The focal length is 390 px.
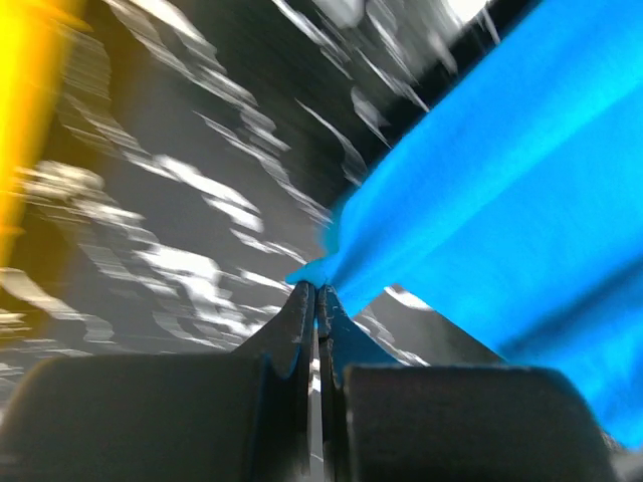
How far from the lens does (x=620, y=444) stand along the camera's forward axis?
9.87 inches

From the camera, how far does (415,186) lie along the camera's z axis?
0.541 ft

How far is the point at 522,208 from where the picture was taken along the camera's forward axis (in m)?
0.184

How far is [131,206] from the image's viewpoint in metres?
0.218

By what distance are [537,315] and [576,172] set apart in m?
0.081

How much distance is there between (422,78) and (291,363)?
143 mm

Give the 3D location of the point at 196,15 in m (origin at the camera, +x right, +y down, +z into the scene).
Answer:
(-0.056, -0.101, 0.171)

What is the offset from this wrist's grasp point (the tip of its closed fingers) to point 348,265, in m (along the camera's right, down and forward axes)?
(0.013, -0.010, 0.017)

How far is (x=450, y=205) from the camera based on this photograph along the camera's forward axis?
0.173 meters

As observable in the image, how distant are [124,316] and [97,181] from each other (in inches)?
3.68

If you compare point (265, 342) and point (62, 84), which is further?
point (62, 84)

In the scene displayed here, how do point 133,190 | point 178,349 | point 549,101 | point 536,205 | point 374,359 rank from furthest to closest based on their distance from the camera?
point 178,349 → point 133,190 → point 536,205 → point 549,101 → point 374,359

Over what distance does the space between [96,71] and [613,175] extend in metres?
0.244

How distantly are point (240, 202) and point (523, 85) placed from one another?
141mm

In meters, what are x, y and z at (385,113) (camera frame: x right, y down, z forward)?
(0.029, -0.060, 0.179)

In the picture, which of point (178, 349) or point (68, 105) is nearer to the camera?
point (68, 105)

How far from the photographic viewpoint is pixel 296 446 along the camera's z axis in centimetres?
6.8

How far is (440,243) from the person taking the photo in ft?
0.641

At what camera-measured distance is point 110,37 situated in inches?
7.06

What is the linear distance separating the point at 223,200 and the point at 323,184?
55mm

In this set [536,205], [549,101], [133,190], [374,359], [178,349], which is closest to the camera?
[374,359]

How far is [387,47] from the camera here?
0.548 feet

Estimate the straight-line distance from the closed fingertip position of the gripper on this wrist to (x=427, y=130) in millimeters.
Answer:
80

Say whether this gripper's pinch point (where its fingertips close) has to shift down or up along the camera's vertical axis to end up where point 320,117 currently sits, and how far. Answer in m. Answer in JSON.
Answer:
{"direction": "up", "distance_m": 0.079}

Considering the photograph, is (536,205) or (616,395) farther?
(616,395)

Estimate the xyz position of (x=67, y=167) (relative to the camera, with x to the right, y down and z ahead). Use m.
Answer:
(-0.140, -0.042, 0.212)

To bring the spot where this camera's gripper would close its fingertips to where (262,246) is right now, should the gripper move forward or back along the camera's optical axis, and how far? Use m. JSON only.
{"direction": "forward", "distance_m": 0.070}
